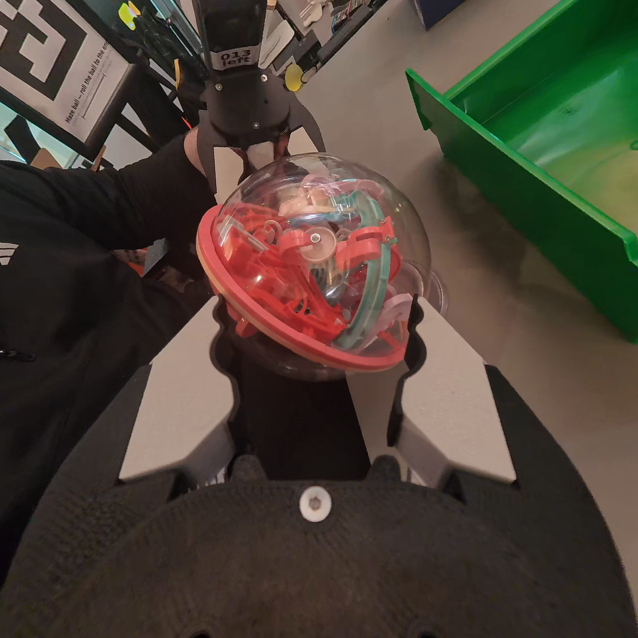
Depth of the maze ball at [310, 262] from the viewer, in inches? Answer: about 5.5 in
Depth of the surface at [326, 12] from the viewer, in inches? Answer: about 28.9 in
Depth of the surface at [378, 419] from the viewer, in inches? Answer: about 9.7 in
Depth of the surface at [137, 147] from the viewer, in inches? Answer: about 116.9 in
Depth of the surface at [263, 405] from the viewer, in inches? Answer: about 12.9 in
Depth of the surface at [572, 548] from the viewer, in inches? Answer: about 1.9 in
